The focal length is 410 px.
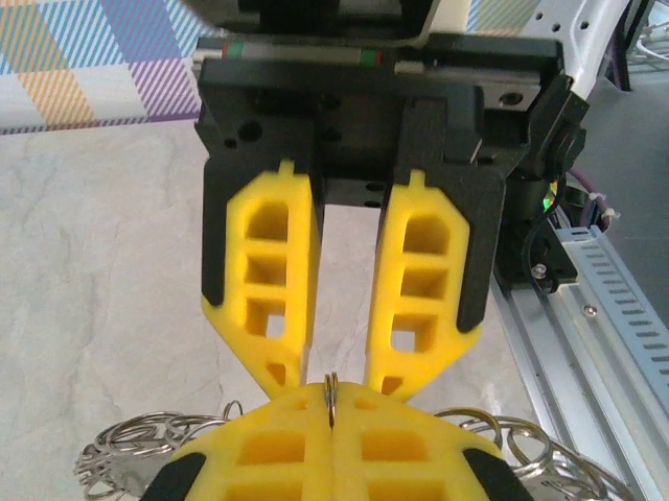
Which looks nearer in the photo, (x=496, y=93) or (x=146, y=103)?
(x=496, y=93)

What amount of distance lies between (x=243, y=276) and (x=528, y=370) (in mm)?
293

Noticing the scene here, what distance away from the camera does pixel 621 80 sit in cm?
59.3

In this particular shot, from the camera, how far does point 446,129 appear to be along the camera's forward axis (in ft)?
0.315

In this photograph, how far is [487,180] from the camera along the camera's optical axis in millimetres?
95

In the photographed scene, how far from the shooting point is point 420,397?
309 mm

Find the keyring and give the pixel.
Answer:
(330, 388)

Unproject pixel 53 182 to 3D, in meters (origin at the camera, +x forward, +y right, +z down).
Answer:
(0.544, -0.368, -0.094)

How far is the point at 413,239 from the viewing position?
0.345ft

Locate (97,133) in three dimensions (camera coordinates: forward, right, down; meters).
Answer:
(0.625, -0.355, -0.183)

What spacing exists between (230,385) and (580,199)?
0.405 meters

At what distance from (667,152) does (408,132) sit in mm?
554

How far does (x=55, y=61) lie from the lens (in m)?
0.615

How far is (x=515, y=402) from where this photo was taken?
0.301 meters

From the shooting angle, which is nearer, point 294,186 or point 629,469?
point 294,186

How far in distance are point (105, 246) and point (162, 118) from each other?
0.323m

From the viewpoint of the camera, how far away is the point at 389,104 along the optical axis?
0.101 m
